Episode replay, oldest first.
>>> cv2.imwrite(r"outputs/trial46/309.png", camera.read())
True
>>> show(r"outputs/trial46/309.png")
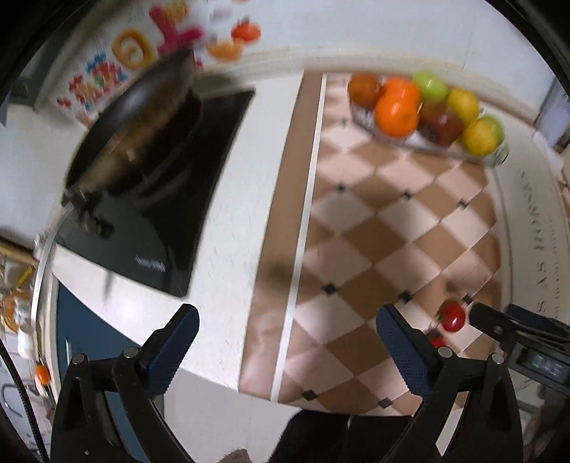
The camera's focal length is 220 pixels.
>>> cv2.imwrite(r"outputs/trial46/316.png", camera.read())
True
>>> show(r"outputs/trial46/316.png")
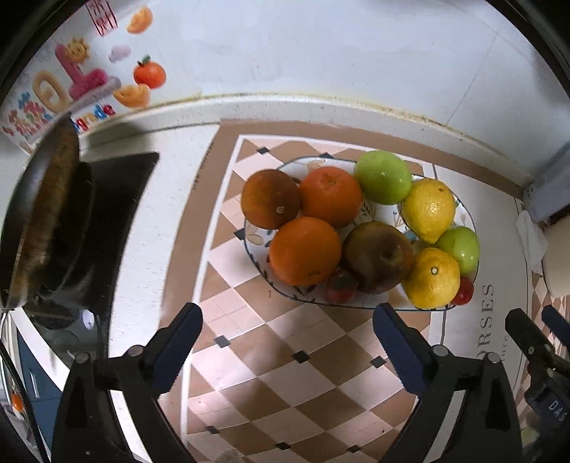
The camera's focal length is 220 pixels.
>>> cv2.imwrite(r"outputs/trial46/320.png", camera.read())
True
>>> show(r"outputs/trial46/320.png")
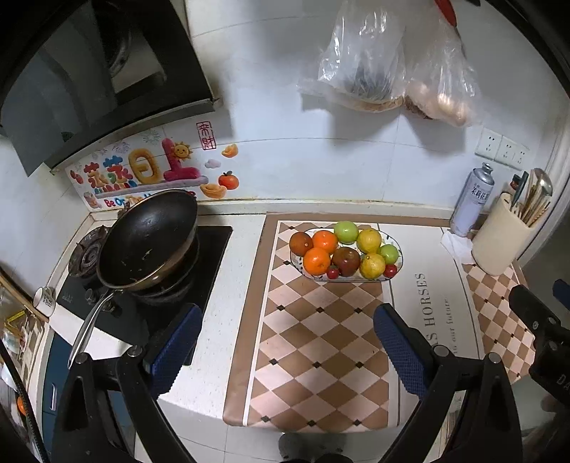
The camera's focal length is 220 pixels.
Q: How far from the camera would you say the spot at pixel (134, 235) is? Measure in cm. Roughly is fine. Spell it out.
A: fifty-two centimetres
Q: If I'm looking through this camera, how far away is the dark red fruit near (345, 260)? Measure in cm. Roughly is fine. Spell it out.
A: forty-six centimetres
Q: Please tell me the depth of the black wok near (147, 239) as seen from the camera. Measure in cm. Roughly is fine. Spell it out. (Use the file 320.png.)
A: fifty-three centimetres
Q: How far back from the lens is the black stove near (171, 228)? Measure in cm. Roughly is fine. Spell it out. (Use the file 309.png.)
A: twenty-nine centimetres
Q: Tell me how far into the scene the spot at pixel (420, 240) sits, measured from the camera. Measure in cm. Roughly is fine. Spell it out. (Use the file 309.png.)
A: twenty-two centimetres
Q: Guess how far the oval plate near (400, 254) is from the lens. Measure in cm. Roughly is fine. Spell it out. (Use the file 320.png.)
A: fifty centimetres
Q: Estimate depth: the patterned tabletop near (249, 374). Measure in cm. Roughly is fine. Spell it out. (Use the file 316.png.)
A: twenty centimetres
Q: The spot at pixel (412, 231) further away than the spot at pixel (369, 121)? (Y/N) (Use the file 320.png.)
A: Y
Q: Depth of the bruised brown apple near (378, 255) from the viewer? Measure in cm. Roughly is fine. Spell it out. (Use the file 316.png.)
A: sixteen centimetres
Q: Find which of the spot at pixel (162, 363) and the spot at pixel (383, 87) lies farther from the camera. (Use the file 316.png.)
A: the spot at pixel (383, 87)
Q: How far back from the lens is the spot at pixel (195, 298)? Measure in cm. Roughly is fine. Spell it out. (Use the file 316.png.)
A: twenty-two centimetres
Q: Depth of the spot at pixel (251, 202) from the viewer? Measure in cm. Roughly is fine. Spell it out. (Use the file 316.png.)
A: eighteen centimetres
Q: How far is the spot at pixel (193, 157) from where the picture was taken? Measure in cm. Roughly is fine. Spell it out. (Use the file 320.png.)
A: fifty-four centimetres
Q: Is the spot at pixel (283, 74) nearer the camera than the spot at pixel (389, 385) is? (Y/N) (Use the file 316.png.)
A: N
